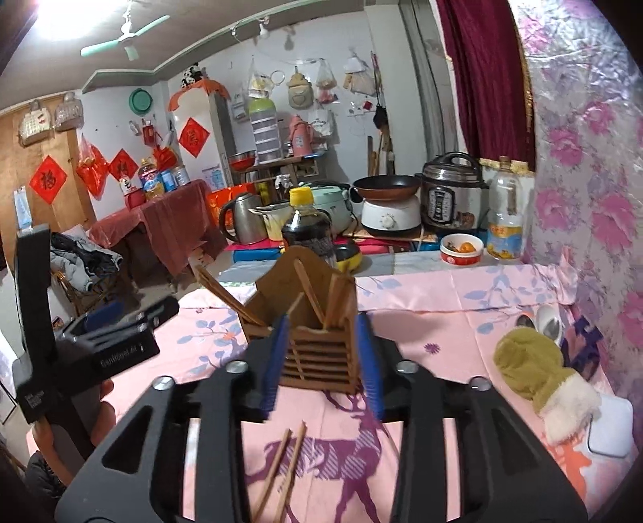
1. Give me the direct distance from the yellow cap at pixel (x=301, y=196) to the point at (x=168, y=241).
5.5 feet
2. Is the distance from the camera to the point at (x=405, y=279) smaller than the distance from the camera to the point at (x=173, y=283)?
yes
3. Is the yellow cap at pixel (x=301, y=196) in excess of 0.6 feet from the lens?
yes
